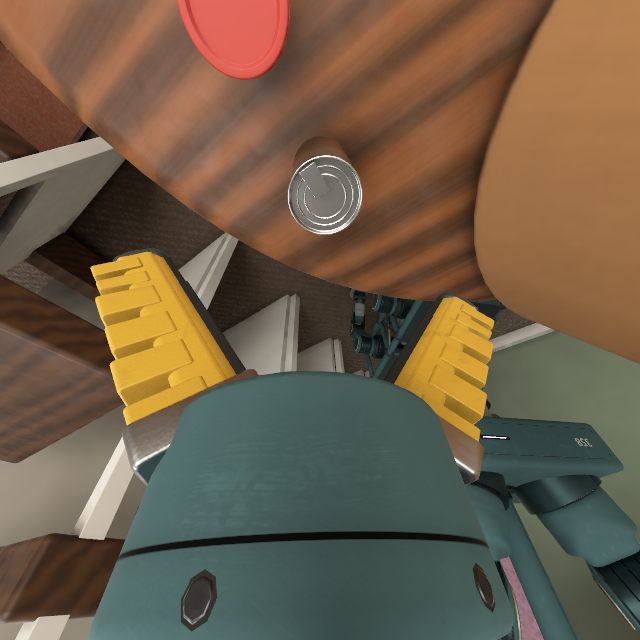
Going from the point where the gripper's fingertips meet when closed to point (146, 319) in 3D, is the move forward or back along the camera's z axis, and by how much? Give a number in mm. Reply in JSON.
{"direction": "back", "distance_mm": 48}

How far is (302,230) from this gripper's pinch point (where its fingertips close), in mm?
231

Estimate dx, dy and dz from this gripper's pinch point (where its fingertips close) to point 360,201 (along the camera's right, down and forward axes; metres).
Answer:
(0.038, -0.089, 0.092)

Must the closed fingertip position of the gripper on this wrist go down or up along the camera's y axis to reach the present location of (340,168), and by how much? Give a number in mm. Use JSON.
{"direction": "up", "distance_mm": 108}

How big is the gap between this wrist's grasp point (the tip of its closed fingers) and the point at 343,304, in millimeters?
1304

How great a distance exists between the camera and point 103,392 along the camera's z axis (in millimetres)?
509

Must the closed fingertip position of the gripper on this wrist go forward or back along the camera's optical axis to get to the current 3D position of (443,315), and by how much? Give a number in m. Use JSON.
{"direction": "back", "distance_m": 0.018}

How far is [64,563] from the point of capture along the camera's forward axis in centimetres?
33.5

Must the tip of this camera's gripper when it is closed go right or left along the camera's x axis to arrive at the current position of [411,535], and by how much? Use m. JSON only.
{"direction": "right", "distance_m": 0.016}

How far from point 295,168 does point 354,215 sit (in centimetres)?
6.2

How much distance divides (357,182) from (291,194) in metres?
0.054

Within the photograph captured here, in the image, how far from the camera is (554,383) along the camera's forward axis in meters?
1.361

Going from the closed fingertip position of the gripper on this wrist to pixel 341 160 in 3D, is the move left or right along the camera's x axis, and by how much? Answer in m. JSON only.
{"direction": "right", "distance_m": 0.021}

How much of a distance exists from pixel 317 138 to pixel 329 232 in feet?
0.332

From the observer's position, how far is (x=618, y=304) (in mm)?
218

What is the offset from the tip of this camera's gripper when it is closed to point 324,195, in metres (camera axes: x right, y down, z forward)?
(0.009, -0.093, 0.092)

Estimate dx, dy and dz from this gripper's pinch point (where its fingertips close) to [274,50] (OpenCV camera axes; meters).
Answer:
(-0.024, -0.161, 0.042)

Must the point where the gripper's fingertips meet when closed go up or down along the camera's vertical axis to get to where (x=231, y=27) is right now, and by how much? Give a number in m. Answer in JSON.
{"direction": "up", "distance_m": 0.168}

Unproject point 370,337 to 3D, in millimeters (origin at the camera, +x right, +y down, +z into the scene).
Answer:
(209, 73, 1054)

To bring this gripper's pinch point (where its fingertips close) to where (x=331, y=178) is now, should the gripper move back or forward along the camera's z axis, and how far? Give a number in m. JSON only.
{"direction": "forward", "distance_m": 0.083}
